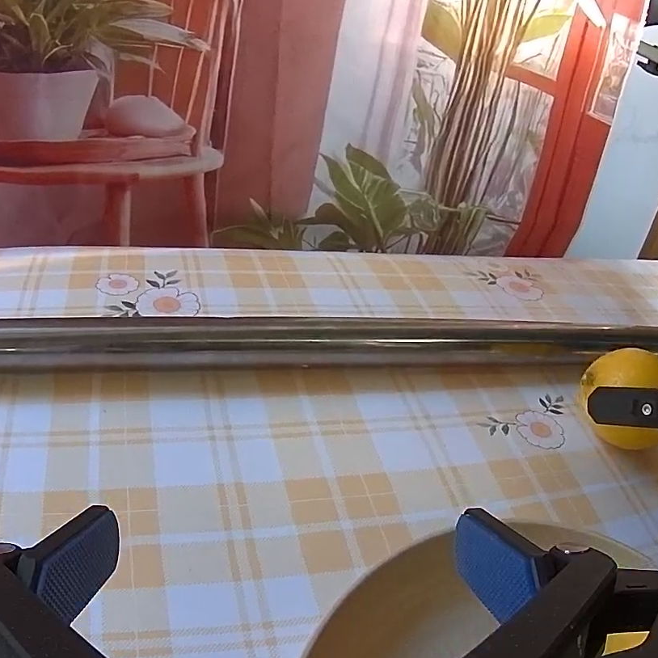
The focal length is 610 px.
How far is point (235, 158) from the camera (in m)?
0.678
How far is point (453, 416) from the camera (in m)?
0.316
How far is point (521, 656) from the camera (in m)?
0.066
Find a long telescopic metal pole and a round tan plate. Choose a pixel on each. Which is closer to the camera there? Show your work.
Long telescopic metal pole: at (1, 345), depth ≈ 27.9 cm
Round tan plate: at (409, 618), depth ≈ 20.6 cm
Compare the depths: 20.6 < 27.9
Answer: round tan plate
